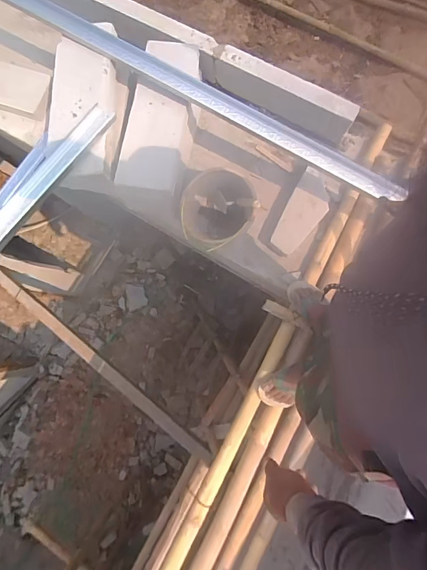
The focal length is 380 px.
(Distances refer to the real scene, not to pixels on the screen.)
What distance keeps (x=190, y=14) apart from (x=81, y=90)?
1.615 metres

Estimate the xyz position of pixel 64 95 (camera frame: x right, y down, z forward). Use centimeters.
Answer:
(-51.3, -66.4, 121.8)

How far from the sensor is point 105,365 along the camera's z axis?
9.312 ft

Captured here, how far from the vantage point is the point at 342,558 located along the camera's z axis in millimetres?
493

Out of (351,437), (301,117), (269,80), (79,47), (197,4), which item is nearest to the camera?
(351,437)

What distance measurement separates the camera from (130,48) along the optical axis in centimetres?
124.7

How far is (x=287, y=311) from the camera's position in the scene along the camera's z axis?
141.6 cm

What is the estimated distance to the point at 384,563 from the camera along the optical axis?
0.470 metres

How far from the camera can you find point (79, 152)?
1202mm

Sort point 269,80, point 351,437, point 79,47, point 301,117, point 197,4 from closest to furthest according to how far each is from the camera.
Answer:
1. point 351,437
2. point 79,47
3. point 269,80
4. point 301,117
5. point 197,4

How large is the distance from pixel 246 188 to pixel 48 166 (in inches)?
26.58

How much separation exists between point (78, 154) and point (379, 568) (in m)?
1.198

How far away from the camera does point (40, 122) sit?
163.5 cm

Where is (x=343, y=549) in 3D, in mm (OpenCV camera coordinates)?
(147, 283, 502)

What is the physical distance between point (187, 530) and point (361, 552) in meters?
1.102

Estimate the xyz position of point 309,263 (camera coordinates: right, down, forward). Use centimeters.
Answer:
(37.5, -11.1, 150.9)

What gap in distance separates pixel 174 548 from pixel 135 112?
4.838ft

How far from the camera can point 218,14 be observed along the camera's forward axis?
7.587 feet

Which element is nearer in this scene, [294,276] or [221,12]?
[294,276]

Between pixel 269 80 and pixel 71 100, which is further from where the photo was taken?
pixel 269 80

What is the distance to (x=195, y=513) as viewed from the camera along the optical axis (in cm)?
145.0

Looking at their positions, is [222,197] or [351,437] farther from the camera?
[222,197]

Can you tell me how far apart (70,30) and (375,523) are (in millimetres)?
1537
